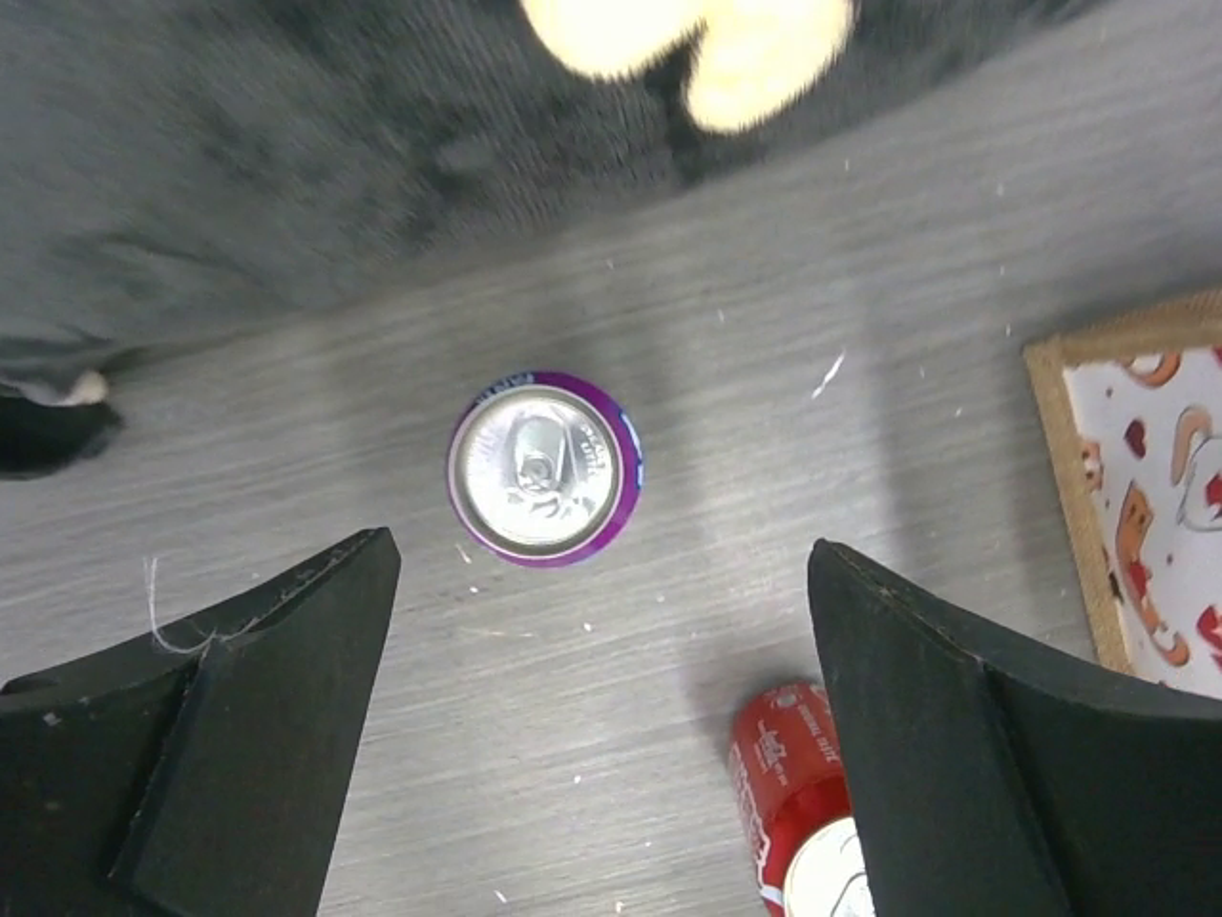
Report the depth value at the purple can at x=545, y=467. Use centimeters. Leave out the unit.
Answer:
23.2
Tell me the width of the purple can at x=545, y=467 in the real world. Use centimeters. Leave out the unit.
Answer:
6.1
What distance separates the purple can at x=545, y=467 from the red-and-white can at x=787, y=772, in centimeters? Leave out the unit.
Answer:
13.9
